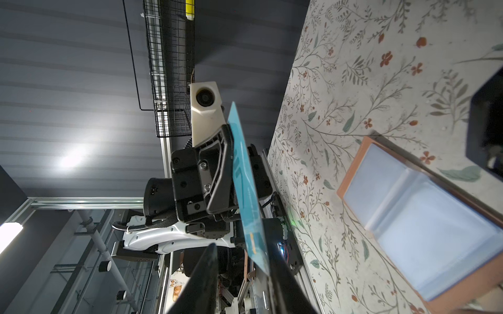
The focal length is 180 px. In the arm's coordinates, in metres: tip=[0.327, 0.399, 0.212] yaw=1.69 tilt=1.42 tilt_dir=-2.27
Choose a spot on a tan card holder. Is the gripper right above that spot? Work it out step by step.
Tan card holder: at (419, 217)
Going straight down, the gripper lands at: (500, 247)
Error right in the image: about -0.043 m
Error up in the image: about 0.021 m
Image right, in the arm's axes = (cos(yaw), sin(yaw)) = (cos(1.69), sin(1.69)) = (-0.119, 0.993)
Image up, in the arm's axes = (-sin(yaw), cos(yaw)) = (-0.993, -0.119)
Move = error right * image right + error up * image up = -0.043 * (-0.119, 0.993) + 0.021 * (-0.993, -0.119) = (-0.016, -0.045) m
New position = tip + move = (0.327, 0.399) + (-0.016, -0.045) = (0.311, 0.354) m
Distance to move = sqrt((-0.016)^2 + (-0.045)^2) = 0.048 m
Lined up (within 0.02 m)? 0.048 >= 0.02, so no
